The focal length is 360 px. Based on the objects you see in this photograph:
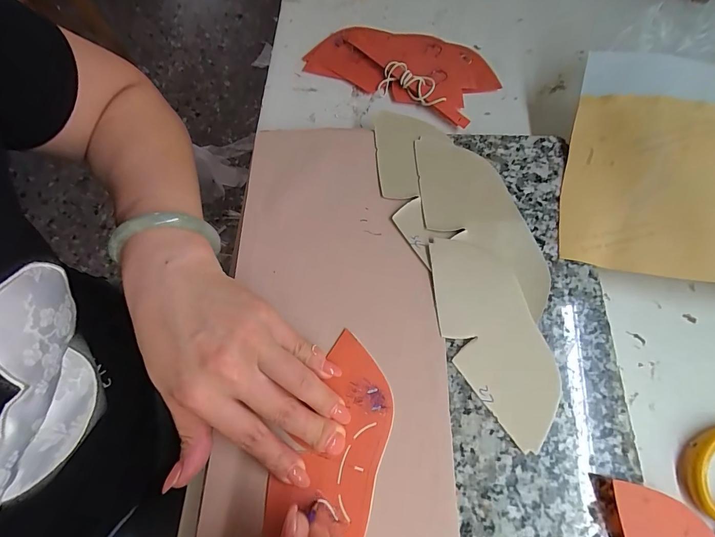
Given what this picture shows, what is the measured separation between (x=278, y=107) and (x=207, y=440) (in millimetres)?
316

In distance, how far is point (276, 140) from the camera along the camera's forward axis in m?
0.33

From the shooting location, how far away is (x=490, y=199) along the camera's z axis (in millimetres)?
298

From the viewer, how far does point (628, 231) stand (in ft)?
0.94

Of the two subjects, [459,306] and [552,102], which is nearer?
[459,306]

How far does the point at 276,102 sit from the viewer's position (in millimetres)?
379

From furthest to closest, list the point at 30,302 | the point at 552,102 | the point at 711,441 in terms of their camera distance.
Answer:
1. the point at 552,102
2. the point at 711,441
3. the point at 30,302

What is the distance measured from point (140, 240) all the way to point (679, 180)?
0.40 m

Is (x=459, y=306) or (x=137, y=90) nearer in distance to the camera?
(x=459, y=306)

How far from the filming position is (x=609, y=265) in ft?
0.94

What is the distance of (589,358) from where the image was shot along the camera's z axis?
0.844ft

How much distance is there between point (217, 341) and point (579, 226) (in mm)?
283

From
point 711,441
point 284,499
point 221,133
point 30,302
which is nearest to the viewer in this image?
point 30,302

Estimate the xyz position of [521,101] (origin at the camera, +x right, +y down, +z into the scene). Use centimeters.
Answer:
(17.2, -17.5, 38.0)

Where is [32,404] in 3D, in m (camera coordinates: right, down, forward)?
(-0.179, 0.075, 0.199)

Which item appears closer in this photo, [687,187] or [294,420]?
[294,420]

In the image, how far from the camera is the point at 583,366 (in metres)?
0.26

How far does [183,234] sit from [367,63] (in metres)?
0.27

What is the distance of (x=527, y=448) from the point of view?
23.5cm

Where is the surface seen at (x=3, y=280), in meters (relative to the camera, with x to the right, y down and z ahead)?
(-0.180, 0.006, 0.185)

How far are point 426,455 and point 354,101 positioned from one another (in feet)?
1.07

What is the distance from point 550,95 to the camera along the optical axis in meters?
0.38

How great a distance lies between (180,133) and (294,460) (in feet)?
0.89
